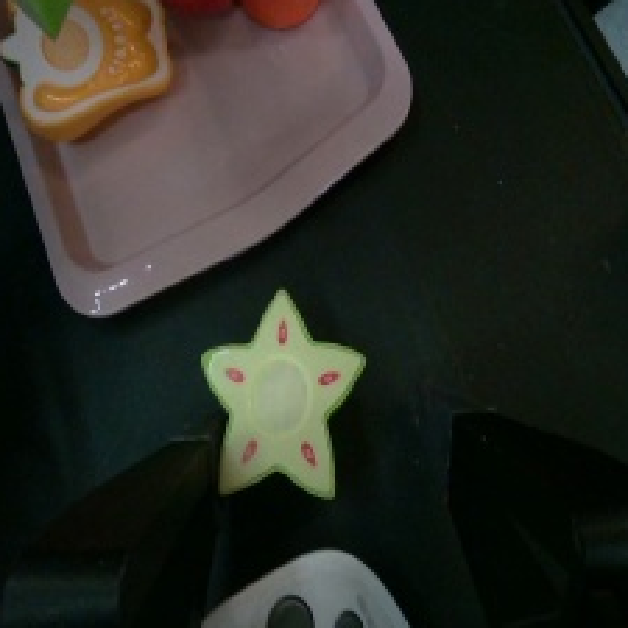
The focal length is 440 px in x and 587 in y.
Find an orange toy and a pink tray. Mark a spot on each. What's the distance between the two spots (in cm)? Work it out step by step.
Orange toy: pixel (280, 12), depth ≈ 18.8 cm
Pink tray: pixel (255, 126), depth ≈ 18.6 cm
Gap in the image plane ≈ 4.0 cm
Depth gap = 18.8 - 18.6 = 0.2 cm
Distance = sqrt(gap in the image plane^2 + depth gap^2) = sqrt(4.0^2 + 0.2^2) = 4.0 cm
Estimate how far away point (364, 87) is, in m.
0.19
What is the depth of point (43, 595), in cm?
6.9
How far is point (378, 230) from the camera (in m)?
0.18
